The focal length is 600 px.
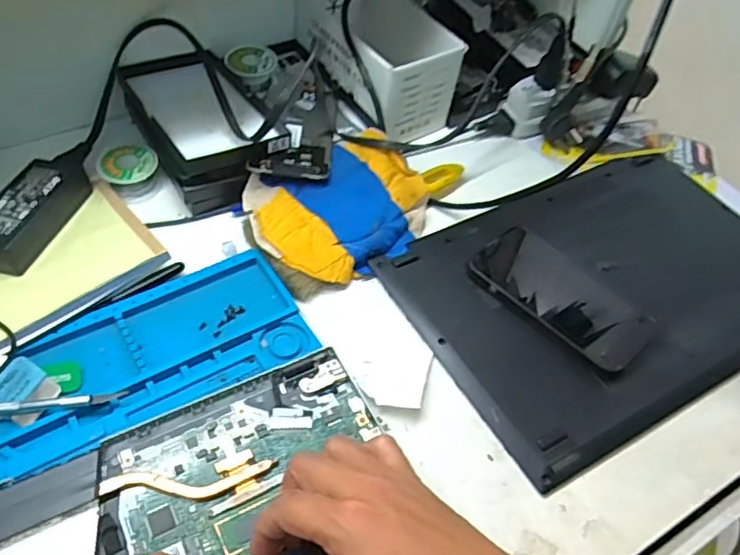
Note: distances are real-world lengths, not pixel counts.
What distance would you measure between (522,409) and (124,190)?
0.407 metres

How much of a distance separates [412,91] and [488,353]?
0.283 metres

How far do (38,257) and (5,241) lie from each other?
0.030m

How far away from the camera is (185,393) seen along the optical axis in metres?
0.431

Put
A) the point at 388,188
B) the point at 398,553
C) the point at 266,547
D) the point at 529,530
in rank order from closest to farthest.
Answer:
the point at 398,553, the point at 266,547, the point at 529,530, the point at 388,188

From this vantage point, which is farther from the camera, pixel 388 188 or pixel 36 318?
pixel 388 188

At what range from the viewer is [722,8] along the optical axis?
141.4 centimetres

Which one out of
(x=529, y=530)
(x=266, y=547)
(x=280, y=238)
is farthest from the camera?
(x=280, y=238)

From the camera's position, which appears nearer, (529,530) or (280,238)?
(529,530)

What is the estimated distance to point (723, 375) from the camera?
0.493 metres

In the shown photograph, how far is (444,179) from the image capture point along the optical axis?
0.600 metres

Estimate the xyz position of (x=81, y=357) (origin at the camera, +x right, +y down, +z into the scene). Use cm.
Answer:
(-21.8, 6.0, 43.6)

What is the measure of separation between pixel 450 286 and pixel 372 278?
6.8 centimetres

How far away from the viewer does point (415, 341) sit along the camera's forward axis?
485 millimetres

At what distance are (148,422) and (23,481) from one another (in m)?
0.081

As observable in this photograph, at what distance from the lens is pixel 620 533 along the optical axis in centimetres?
40.8

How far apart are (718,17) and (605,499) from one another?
4.641ft

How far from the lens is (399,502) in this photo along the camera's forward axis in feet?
1.006

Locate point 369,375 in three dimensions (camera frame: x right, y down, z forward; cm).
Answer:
(-0.1, 7.6, 45.8)

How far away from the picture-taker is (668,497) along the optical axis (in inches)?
16.89

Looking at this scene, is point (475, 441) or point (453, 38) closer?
point (475, 441)

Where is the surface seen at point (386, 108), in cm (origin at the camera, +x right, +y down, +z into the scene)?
(1.6, -16.6, 59.7)

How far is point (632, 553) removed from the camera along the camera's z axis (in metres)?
0.401
